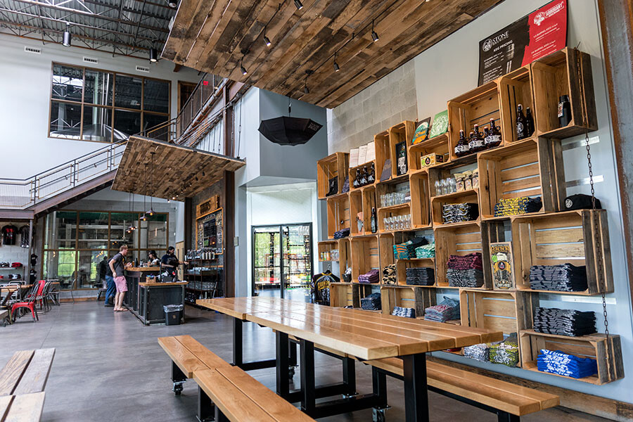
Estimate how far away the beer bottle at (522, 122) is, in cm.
356.2
